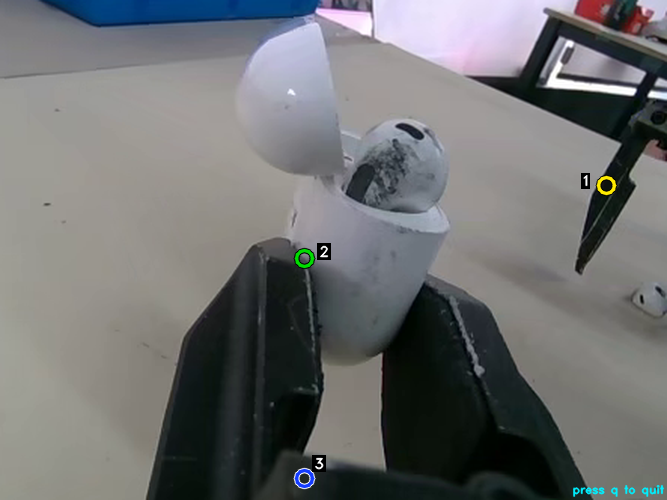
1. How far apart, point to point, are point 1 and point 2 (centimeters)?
Approx. 25.9cm.
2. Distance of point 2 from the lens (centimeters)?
Approx. 8.0cm.
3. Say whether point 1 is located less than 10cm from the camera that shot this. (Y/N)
N.
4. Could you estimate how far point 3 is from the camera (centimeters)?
Approx. 4.5cm.
